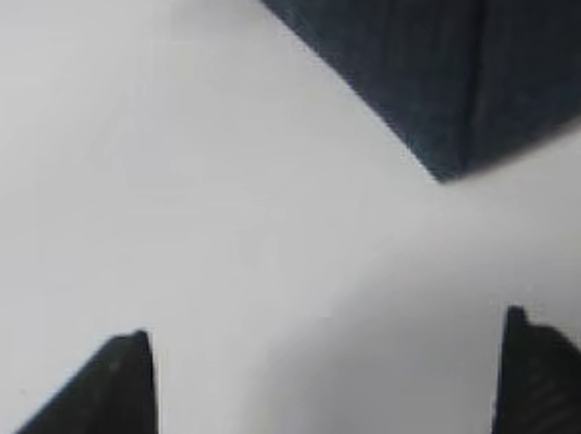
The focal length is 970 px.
How far away does point (151, 187) sit from the point where this was shot? 194 millimeters.
How far away does point (68, 48) sit from the point where this was shot? 207 millimeters.
How far away does point (568, 250) sit from the point where this was shot? 178 millimeters.
How far away does point (26, 121) sit from the point where this was shot? 202 millimeters.
How far away does point (425, 359) sit from the point where this was shot? 176 millimeters.
